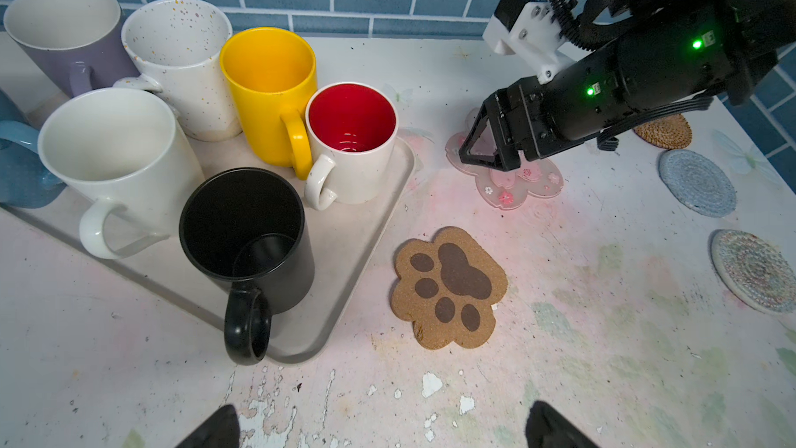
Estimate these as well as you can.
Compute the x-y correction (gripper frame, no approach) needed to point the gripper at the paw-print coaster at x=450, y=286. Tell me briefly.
The gripper should go 70 millimetres right and 91 millimetres down.
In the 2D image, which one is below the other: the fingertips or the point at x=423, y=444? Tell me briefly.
The point at x=423, y=444 appears below the fingertips in the 2D image.
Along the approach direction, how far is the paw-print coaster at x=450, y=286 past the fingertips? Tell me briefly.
That'd be 188 millimetres.
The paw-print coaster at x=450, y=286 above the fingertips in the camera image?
Yes.
